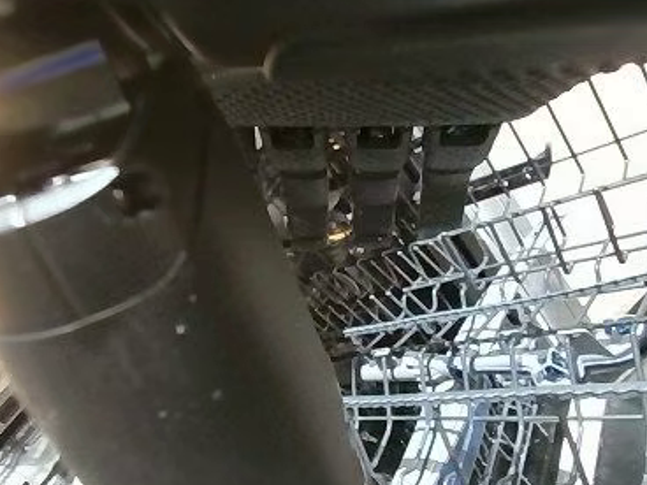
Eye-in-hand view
From the viewpoint, the spot at [514, 315] is farther than the spot at [222, 431] by approximately 36 cm.
From where the picture was taken, the spot at [521, 448] is about 34 cm away.
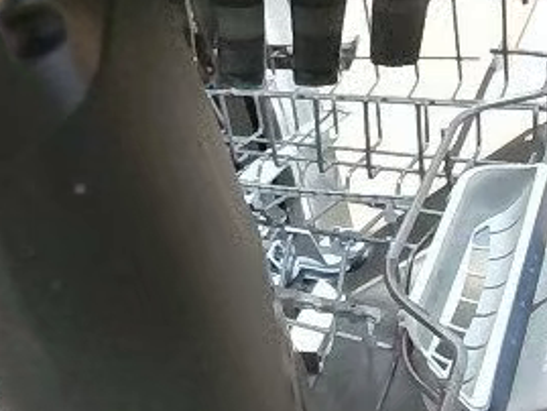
From the viewpoint, the spot at [308, 78] is farther than the spot at [25, 336] by approximately 12 cm.
From where the picture was taken, the spot at [127, 121] is about 6 cm away.
